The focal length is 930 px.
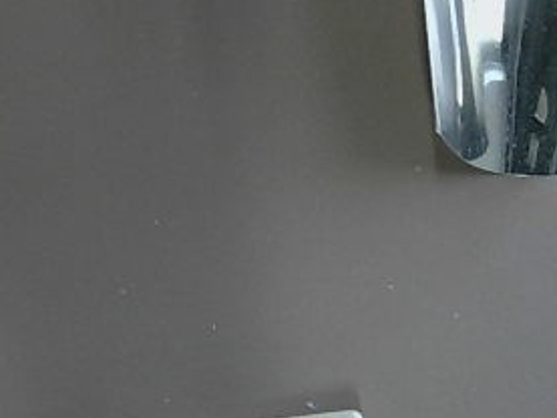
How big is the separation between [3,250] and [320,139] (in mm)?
125

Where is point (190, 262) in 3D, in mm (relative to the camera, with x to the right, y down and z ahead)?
(-32, 20, 346)

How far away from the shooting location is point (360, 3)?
0.335m

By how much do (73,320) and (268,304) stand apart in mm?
73

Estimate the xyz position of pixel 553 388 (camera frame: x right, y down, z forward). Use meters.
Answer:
(0.101, 0.066, 0.338)

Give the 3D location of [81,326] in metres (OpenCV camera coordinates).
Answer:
(-0.073, 0.043, 0.351)

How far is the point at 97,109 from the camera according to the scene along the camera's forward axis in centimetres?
34.5

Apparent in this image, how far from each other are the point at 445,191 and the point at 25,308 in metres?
0.161

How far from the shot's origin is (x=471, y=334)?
33.9cm

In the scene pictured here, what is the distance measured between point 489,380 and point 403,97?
109 millimetres

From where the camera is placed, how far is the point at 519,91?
314 mm

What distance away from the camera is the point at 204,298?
347 mm

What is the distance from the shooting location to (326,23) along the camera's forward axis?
0.336m

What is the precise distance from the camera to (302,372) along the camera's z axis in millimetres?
345

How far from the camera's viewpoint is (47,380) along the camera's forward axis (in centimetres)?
35.3

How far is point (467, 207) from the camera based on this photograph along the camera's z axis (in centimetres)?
33.6

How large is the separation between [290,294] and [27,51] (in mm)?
132

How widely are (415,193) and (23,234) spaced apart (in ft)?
0.477
